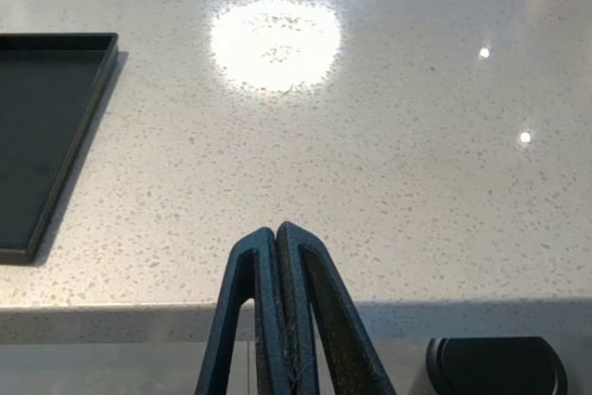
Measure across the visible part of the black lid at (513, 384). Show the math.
Real span ~ 17.9 cm
Opposite edges: (432, 384), (566, 384)
Span in pixels = 566 - 432 = 134 px
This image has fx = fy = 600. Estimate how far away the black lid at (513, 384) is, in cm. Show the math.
Distance from the camera = focal length * real span / span in pixels = 600 * 17.9 / 134 = 80.1 cm
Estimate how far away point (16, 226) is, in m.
0.357
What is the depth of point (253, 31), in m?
0.491
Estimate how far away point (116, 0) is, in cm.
53.7
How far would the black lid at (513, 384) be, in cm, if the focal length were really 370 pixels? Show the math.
Distance from the camera = focal length * real span / span in pixels = 370 * 17.9 / 134 = 49.4 cm
